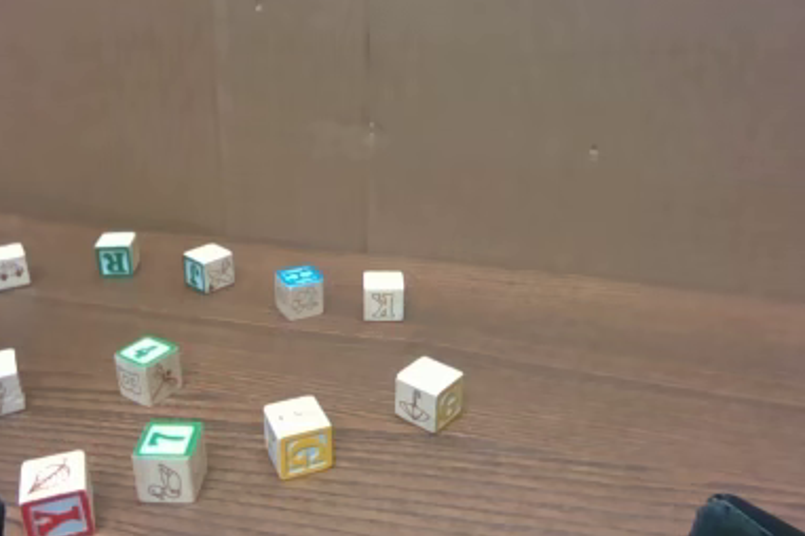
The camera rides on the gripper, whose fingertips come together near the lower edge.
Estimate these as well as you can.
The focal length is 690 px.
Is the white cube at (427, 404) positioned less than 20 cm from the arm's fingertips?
no
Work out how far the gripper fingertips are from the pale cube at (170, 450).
Distance is 27.3 cm.
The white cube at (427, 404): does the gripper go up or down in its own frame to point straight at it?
It's down in the gripper's frame.
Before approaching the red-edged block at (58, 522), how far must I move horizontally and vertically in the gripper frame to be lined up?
You'd move 14.6 cm left and 16.9 cm down.
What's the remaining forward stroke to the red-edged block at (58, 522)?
17.2 cm in the pointing direction.
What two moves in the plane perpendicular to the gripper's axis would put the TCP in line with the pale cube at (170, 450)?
You'd move 9.9 cm left and 15.2 cm down.
